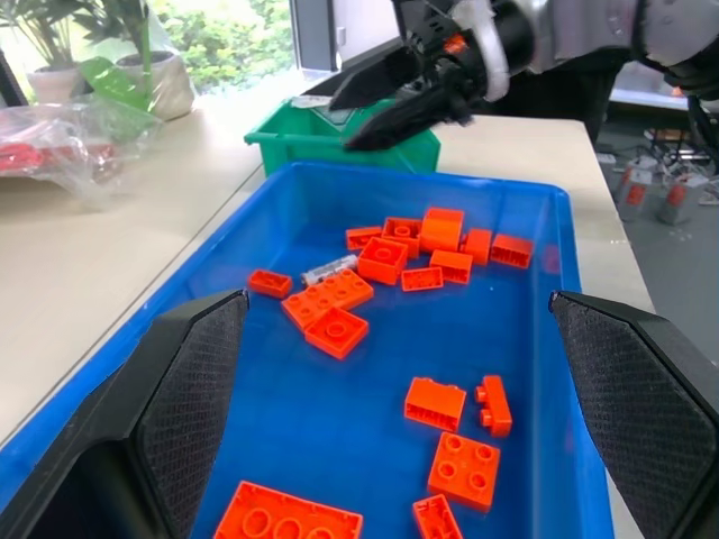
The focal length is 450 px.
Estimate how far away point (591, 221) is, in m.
0.385
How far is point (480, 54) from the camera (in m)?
0.271
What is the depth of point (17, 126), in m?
0.465
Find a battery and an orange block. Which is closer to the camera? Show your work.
Battery: pixel (316, 275), depth ≈ 32.6 cm
Orange block: pixel (465, 465), depth ≈ 20.8 cm
Depths: 20.8 < 32.6
Closer to the camera: orange block
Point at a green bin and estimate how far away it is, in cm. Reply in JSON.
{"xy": [320, 124], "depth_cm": 52.1}
